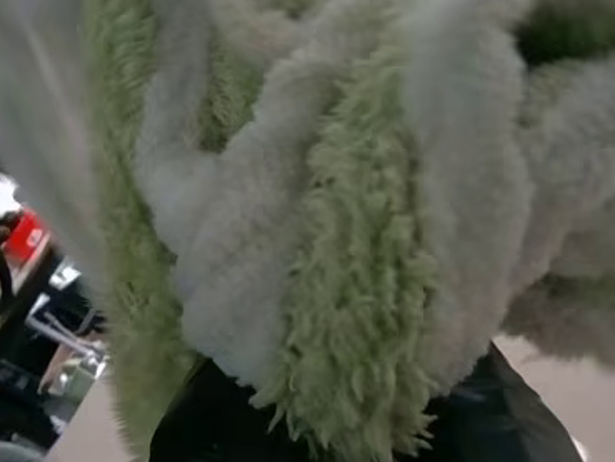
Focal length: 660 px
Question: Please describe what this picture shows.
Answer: The picture shows a close view of fluffy green and grey fabric above dark gripper parts, with a cluttered area visible at the left.

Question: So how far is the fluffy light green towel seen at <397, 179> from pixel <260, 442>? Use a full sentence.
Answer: The actual distance between the fluffy light green towel seen at <397, 179> and pixel <260, 442> is close to 2.6 cm.

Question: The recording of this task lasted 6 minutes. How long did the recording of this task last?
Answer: 6 minutes

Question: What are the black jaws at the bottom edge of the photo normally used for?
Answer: They are normally used for grasping and holding objects.

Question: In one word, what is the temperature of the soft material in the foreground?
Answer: Unknown

